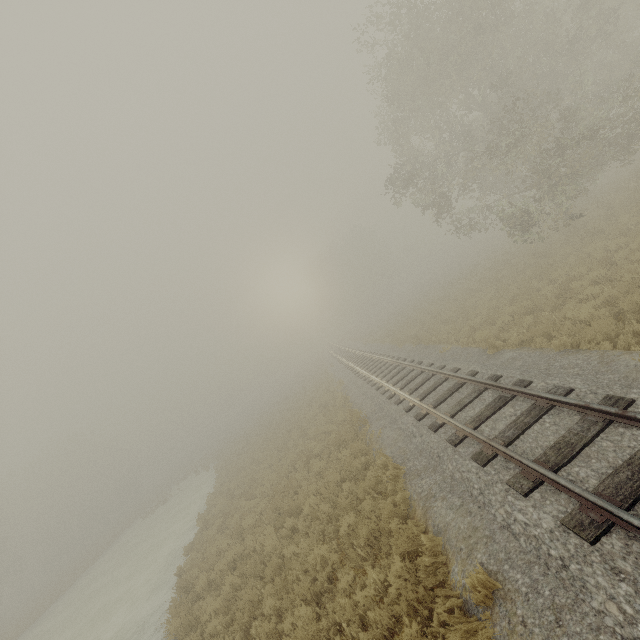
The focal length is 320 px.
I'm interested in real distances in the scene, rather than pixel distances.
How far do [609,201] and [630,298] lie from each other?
50.3ft

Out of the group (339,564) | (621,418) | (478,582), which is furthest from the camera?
(339,564)

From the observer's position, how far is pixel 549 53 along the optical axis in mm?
18281

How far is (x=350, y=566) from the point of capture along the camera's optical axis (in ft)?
24.2

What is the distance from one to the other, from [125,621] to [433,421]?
57.6ft

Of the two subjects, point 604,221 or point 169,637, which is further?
point 604,221

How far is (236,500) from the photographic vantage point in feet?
58.1

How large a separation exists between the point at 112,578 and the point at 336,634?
2823cm

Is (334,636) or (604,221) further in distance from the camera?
(604,221)

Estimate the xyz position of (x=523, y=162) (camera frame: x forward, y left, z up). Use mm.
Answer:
(17859, -11357, 8790)

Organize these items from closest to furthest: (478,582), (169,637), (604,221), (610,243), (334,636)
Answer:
(478,582), (334,636), (169,637), (610,243), (604,221)

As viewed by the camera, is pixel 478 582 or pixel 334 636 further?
pixel 334 636

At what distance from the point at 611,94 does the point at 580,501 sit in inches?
859

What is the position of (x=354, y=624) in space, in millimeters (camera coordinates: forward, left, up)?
(6090, -657, -5795)

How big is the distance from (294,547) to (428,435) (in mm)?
5045

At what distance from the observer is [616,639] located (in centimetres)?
326

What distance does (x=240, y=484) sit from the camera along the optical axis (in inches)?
770
